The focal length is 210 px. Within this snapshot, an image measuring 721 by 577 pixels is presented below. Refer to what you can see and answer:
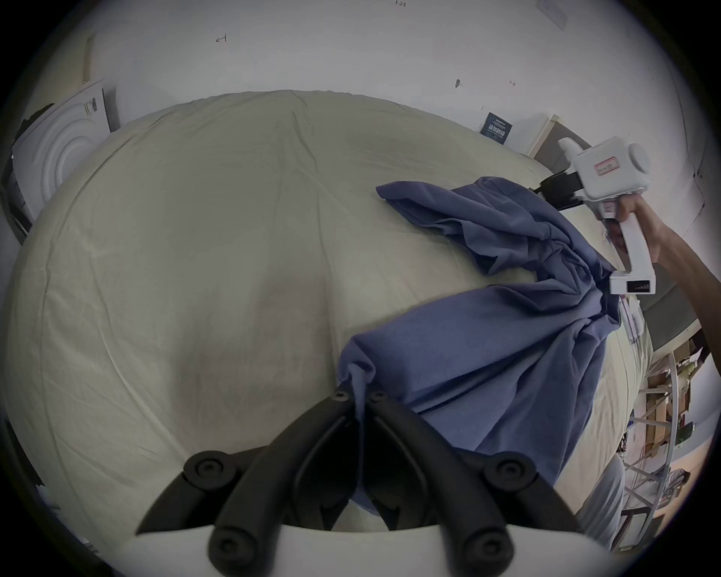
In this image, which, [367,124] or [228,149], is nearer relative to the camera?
[228,149]

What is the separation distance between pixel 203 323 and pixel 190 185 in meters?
0.15

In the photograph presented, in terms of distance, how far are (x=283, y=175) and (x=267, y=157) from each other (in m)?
0.05

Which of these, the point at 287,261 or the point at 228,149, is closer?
the point at 287,261

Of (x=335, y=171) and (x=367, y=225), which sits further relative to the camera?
(x=335, y=171)

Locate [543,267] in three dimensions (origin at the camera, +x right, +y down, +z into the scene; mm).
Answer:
(223, -26, 197)

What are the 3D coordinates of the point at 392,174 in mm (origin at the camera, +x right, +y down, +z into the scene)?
(36, -126, 211)

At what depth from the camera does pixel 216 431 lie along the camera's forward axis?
0.241 feet

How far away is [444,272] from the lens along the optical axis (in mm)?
160

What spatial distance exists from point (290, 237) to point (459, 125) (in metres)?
0.85

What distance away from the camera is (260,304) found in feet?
0.37

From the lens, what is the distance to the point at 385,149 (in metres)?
0.25

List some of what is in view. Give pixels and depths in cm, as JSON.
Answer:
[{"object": "dark sign", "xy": [495, 129], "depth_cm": 74.6}]

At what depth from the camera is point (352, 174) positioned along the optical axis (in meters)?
0.20

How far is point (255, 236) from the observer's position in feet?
0.43

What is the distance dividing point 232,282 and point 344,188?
0.12 meters

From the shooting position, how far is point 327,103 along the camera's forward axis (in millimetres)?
379

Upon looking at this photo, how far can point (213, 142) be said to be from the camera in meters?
0.20
